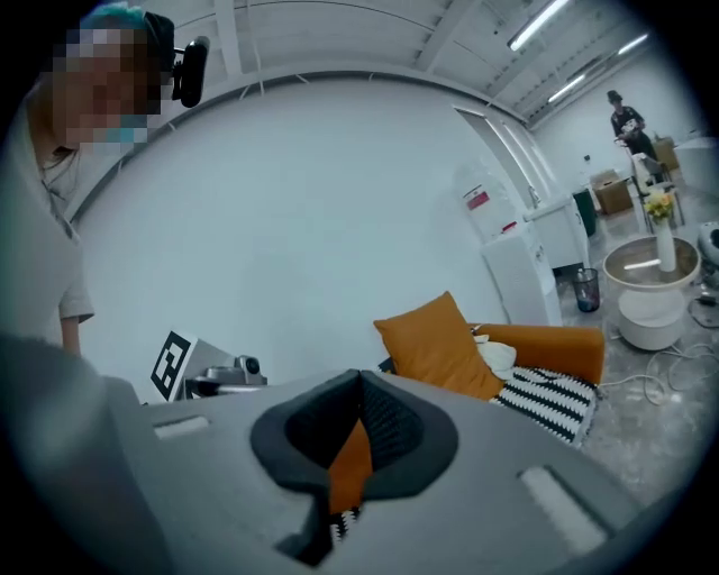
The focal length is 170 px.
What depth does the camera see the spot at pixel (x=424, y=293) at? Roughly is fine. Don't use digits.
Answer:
thirty-four inches
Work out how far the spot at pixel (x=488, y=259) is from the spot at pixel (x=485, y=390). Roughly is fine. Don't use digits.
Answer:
thirty-two inches
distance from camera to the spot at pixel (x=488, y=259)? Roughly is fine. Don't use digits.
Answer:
thirty-eight inches
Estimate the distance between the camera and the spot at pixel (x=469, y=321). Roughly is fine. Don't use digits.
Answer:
thirty-six inches
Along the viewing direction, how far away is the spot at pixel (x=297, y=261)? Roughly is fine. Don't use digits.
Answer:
twenty-nine inches
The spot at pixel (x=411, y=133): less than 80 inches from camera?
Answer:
yes
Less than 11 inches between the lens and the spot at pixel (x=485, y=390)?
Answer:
no
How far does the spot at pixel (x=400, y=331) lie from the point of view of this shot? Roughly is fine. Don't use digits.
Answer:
twenty-seven inches
